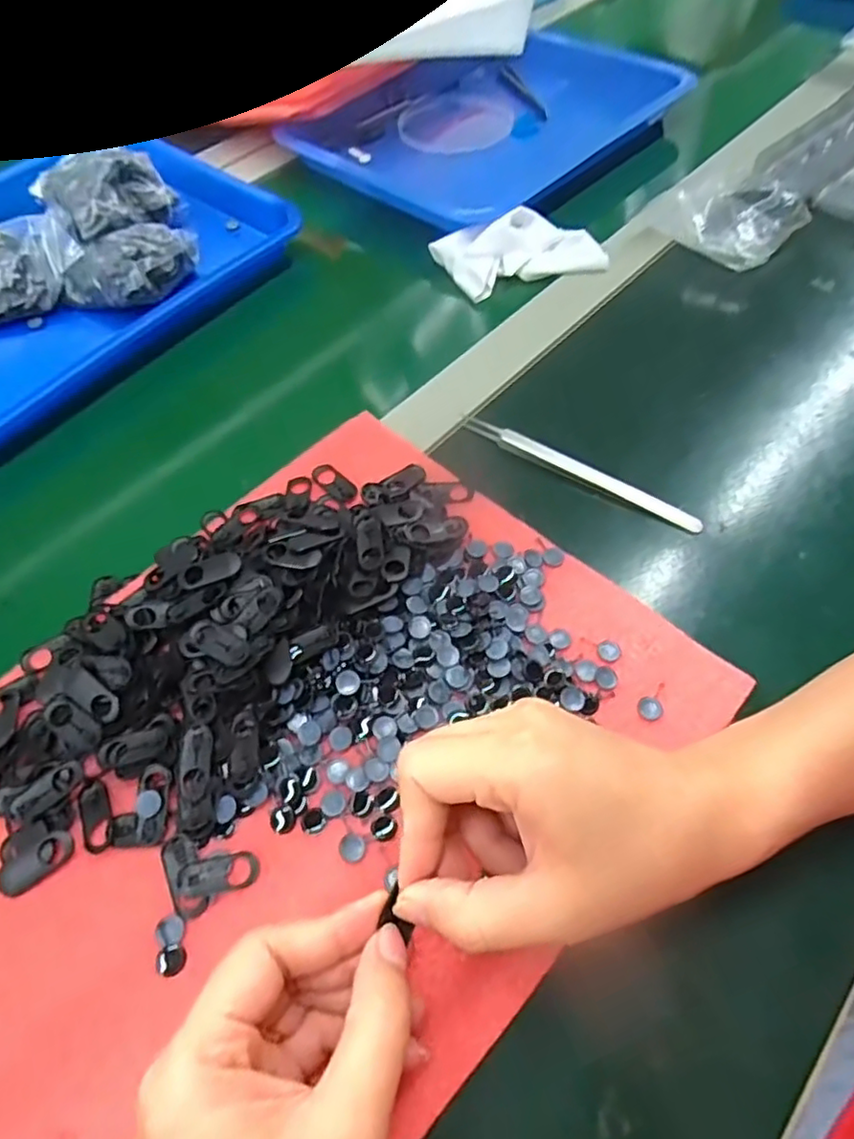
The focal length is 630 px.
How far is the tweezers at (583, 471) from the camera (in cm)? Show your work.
Edges: (467, 422), (703, 527)
True size parallel to the image plane ≈ 15.1 cm
Size in pixels = √((703 − 467)² + (527 − 422)²) = 258 px
Distance from the camera = focal length × true size / size in pixels = 630 × 15.1 / 258 = 36.9 cm
